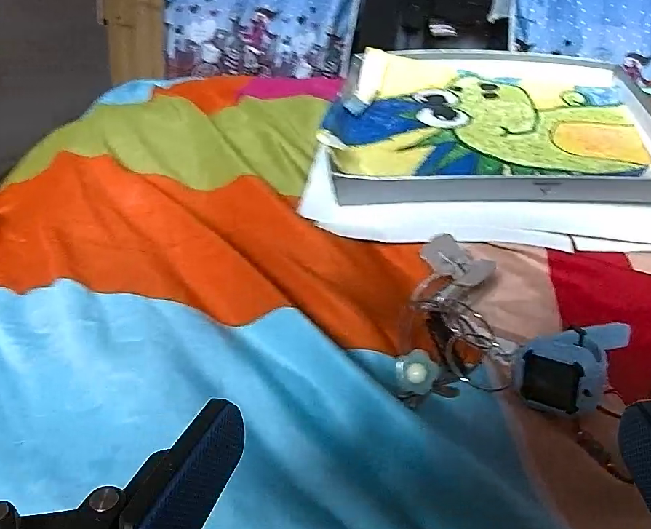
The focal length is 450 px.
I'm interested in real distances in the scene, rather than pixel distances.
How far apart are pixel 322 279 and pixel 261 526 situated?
6.70 inches

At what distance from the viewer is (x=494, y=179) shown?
0.336 m

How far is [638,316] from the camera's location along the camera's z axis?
283mm

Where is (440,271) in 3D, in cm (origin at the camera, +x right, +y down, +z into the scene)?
(7.8, 0.4, 29.8)

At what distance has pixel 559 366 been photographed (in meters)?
0.211

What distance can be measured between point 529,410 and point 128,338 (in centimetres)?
23.6

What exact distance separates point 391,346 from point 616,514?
15.9 centimetres

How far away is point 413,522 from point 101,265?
274 millimetres

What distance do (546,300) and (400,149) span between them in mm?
206

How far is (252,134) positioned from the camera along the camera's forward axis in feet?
1.679

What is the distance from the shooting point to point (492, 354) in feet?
0.847

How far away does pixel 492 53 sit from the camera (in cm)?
48.6

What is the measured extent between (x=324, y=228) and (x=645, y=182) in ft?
0.924

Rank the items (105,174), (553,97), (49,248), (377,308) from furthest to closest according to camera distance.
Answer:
(553,97), (105,174), (49,248), (377,308)

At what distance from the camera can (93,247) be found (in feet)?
1.074

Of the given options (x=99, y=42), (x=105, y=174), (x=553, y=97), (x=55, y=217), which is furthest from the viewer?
(x=99, y=42)

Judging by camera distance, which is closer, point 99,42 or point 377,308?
point 377,308

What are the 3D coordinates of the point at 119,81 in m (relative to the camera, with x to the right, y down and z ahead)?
(-0.834, -0.689, 1.504)

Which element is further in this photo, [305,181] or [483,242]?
[305,181]

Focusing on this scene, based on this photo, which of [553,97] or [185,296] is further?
[553,97]

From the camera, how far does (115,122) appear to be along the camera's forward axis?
494mm

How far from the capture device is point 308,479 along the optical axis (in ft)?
0.629

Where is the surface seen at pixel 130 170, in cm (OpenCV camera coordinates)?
(-20.7, -9.5, 42.8)
